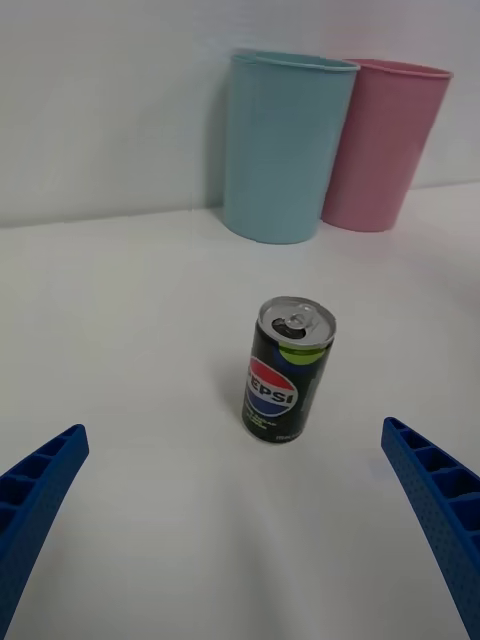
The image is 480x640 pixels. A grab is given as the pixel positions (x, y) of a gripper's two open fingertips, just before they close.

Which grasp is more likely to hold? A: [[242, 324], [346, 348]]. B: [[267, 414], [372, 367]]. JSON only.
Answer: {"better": "A", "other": "slips"}

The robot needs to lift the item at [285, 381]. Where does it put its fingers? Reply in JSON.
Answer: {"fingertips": [[238, 341], [342, 364]]}

